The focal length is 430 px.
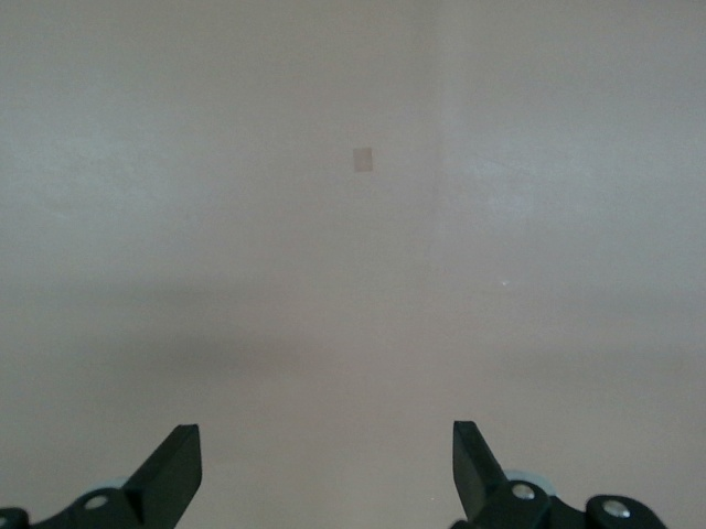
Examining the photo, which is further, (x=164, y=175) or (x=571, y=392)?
(x=571, y=392)

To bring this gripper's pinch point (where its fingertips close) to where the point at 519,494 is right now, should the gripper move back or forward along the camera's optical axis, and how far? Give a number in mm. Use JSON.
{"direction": "back", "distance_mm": 63}

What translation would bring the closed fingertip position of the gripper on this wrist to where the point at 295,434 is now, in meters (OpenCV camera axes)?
(-0.073, 0.164, 0.418)

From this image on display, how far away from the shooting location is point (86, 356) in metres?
0.564

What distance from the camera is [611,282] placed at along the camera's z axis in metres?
0.566

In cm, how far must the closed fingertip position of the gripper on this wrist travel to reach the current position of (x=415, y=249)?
41.1

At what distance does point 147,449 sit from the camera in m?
0.580

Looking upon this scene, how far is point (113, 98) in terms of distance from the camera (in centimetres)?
52.9

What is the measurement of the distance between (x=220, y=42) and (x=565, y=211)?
0.486m

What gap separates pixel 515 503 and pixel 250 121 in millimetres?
526

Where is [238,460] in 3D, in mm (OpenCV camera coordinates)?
(-162, 262, 584)

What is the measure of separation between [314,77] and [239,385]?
16.15 inches

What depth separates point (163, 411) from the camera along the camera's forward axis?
57.4 cm

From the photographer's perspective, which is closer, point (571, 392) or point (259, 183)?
point (259, 183)

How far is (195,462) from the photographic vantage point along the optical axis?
5.83 inches

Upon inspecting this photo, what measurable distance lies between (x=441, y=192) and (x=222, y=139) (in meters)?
0.286

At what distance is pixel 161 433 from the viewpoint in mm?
578

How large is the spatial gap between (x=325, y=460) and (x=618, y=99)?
2.003ft

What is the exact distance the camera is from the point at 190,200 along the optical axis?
1.786ft

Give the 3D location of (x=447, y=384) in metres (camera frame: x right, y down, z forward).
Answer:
(0.123, 0.155, 0.577)

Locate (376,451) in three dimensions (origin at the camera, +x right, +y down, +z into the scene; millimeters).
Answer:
(28, 251, 587)

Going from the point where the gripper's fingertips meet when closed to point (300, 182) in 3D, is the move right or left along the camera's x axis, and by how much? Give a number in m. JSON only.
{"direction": "left", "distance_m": 0.061}

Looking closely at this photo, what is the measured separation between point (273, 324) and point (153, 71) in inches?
13.82

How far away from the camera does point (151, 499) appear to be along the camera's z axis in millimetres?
116
